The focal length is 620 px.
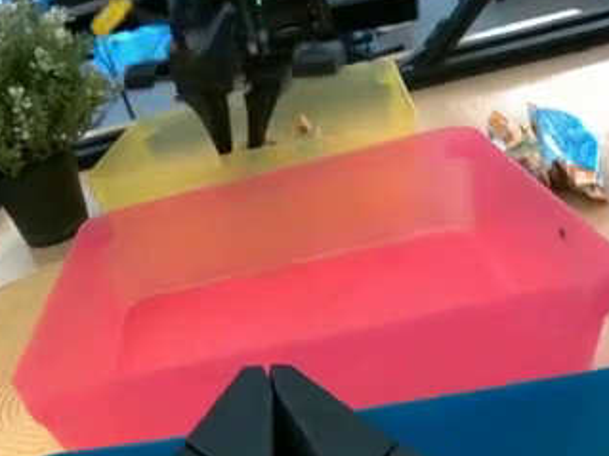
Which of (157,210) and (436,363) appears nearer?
(436,363)

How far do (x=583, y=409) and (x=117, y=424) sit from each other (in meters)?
0.185

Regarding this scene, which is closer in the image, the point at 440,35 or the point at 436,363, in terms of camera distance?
the point at 436,363

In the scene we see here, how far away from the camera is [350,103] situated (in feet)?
2.008

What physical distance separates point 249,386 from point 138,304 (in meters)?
0.356

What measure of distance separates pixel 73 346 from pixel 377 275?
0.196m

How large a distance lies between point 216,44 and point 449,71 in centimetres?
37.9

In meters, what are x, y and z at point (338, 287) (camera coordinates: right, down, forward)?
(0.021, 0.039, 0.406)

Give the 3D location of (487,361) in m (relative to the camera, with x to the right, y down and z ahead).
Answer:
(0.076, 0.057, 0.273)

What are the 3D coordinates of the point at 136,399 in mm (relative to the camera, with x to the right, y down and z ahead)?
(-74, 76, 260)

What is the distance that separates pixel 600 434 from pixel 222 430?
0.606 ft

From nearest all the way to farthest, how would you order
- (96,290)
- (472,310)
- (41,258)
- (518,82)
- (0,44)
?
(472,310) < (96,290) < (0,44) < (41,258) < (518,82)

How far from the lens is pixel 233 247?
0.431 metres

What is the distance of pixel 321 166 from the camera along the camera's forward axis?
1.368ft

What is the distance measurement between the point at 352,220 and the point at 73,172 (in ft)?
0.909

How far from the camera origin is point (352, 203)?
428mm

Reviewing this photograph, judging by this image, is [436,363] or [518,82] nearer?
[436,363]

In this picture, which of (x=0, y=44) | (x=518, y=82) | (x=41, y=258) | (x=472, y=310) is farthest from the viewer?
(x=518, y=82)

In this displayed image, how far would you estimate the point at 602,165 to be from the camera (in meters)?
0.490

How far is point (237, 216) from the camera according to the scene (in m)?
0.422

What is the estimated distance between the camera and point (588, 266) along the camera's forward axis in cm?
27.9

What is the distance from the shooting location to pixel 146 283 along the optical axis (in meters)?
0.432

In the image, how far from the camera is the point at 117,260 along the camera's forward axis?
1.370 ft
